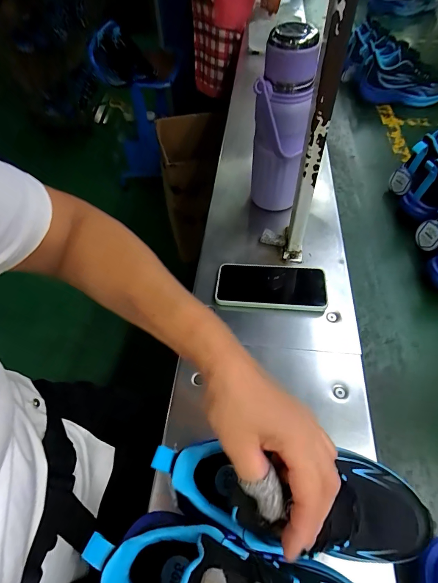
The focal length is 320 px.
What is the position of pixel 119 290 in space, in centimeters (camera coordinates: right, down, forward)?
(-8.8, -0.1, 28.6)

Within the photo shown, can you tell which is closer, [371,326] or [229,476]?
[229,476]

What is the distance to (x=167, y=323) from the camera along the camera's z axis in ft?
0.81

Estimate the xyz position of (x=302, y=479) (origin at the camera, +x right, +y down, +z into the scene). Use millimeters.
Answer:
(52, 118, 202)

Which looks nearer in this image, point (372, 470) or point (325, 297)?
point (372, 470)

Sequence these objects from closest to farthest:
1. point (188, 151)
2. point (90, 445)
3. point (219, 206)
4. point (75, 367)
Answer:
1. point (90, 445)
2. point (75, 367)
3. point (219, 206)
4. point (188, 151)

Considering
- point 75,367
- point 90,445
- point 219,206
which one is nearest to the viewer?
point 90,445

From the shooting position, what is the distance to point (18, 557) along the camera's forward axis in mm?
237

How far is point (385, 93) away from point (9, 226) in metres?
0.92

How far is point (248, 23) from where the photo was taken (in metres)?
1.06

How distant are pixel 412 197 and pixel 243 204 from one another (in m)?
0.30

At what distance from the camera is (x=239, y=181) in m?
0.63

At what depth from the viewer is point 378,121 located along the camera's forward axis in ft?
2.75

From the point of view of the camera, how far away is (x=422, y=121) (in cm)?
80.0

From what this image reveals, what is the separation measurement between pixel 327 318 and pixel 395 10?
107.3 centimetres

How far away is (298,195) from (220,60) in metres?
1.08

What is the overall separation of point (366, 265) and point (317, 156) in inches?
8.98

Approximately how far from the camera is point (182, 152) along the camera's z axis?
1137mm

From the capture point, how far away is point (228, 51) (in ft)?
3.93

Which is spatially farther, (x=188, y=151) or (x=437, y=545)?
(x=188, y=151)

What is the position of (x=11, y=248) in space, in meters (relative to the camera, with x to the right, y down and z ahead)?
(-0.149, -0.031, 0.231)

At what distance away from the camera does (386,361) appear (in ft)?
1.42

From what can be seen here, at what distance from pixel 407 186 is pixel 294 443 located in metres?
0.59
